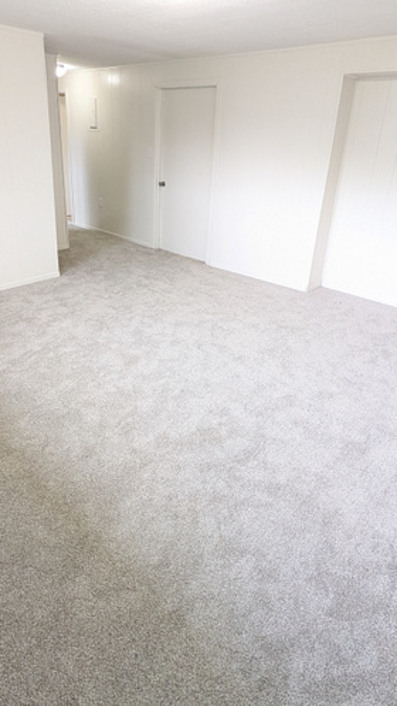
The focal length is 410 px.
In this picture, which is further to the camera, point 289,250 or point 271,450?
point 289,250

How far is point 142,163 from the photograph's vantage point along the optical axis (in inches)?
197

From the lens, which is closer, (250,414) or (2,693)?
(2,693)

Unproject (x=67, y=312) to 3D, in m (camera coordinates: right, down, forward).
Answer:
(-1.13, -0.37, 3.48)

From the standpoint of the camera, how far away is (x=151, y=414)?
2.38 meters

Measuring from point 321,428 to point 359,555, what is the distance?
0.74 metres

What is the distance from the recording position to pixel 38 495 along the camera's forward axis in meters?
1.86

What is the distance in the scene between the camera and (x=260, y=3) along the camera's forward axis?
2.22 meters

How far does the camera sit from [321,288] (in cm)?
436

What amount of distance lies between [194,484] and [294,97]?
136 inches

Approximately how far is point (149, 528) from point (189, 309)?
2.20 m

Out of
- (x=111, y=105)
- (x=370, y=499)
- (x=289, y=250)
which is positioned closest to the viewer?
(x=370, y=499)

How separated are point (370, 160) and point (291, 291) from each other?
4.60 feet

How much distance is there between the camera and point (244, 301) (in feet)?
12.9

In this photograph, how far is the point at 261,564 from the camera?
1678 mm

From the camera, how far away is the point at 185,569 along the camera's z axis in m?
1.63

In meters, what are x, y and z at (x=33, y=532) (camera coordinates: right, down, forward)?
(-0.65, 0.68, 1.71)

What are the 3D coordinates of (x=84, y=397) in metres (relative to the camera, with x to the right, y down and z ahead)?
(-0.67, 0.24, 2.46)

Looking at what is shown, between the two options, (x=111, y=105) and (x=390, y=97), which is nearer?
(x=390, y=97)

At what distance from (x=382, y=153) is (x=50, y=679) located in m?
4.07

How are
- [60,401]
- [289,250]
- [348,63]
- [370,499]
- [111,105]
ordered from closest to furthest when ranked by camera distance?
[370,499], [60,401], [348,63], [289,250], [111,105]

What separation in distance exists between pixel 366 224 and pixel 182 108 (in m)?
2.46

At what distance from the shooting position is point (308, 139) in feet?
11.8
